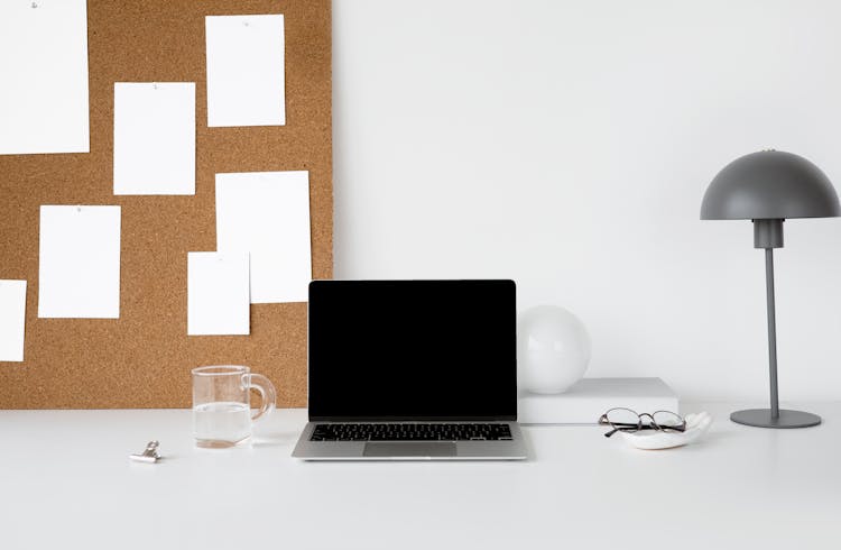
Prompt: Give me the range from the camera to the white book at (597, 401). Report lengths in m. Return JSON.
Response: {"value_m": 1.9}

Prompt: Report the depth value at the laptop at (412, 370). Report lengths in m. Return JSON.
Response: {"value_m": 1.9}

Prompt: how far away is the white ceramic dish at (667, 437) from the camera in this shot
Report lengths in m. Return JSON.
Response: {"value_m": 1.8}

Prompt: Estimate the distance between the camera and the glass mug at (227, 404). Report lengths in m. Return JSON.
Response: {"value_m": 1.8}

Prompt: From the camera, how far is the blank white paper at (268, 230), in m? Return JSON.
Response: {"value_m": 2.1}

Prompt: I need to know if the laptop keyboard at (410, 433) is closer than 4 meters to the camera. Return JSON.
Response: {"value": true}

